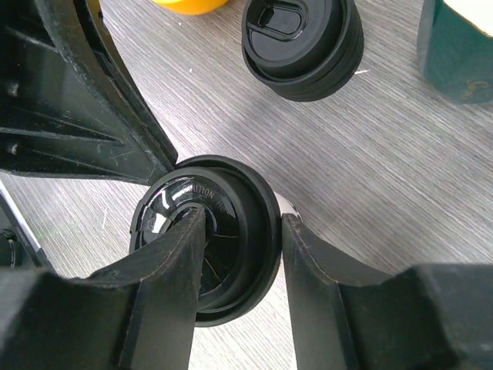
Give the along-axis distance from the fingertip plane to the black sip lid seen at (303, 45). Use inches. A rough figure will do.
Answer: Around 5 in forward.
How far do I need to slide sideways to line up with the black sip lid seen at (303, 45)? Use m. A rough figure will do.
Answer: 0.04 m right to line up with the black sip lid seen at (303, 45).
